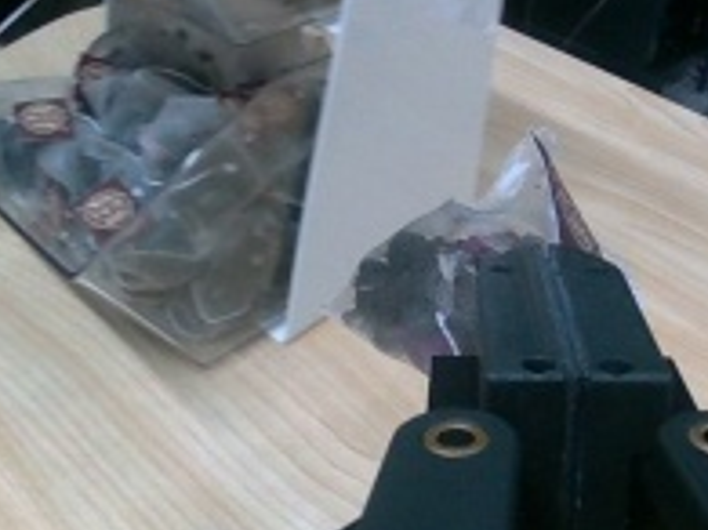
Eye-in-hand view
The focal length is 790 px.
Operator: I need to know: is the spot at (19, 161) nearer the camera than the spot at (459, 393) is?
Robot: No.
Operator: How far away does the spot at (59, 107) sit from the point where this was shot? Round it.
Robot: Around 33 cm.
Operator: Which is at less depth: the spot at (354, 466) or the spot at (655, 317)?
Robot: The spot at (354, 466).
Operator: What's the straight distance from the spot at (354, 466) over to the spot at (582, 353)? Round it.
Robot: Around 22 cm.
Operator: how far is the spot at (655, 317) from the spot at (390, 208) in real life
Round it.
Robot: Around 13 cm.
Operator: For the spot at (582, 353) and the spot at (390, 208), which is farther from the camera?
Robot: The spot at (390, 208).
